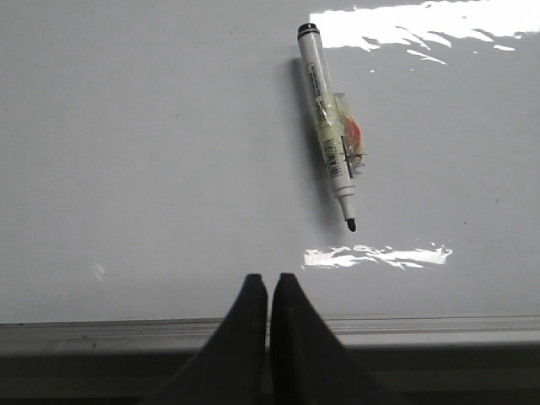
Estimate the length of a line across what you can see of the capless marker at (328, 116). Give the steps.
Real size ≈ 13.6 cm
Edges: (308, 24), (354, 230)
Apparent size = √((354 - 308)² + (230 - 24)²) = 211 px
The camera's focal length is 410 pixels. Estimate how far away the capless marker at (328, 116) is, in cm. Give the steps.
Distance from the camera = focal length × real size / apparent size = 410 × 13.6 / 211 = 26.4 cm
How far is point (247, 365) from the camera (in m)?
0.071
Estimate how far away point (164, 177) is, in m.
0.283
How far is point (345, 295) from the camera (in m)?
0.263
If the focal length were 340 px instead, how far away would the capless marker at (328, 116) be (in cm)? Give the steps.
Distance from the camera = focal length × real size / apparent size = 340 × 13.6 / 211 = 21.9 cm
